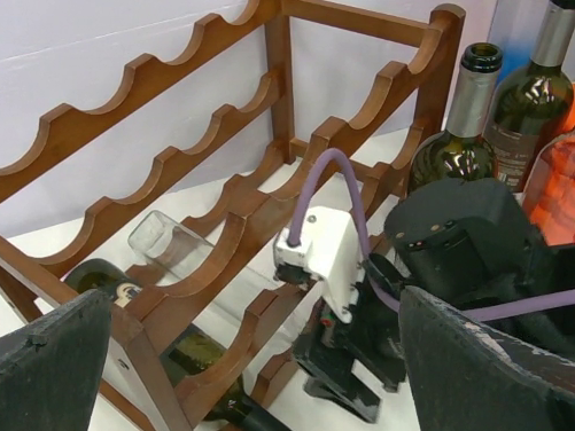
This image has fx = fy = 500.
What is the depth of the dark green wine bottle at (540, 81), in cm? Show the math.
True span ≈ 6.0 cm
Opposite edges: (518, 69), (572, 99)
Span in the image = √((572 - 518)² + (99 - 69)²) = 62 px
Distance from the camera = focal length · true span / span in the image = 500 · 6.0 / 62 = 48.4 cm
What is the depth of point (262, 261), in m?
0.621
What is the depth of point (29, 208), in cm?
67.6
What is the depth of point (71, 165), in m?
0.654
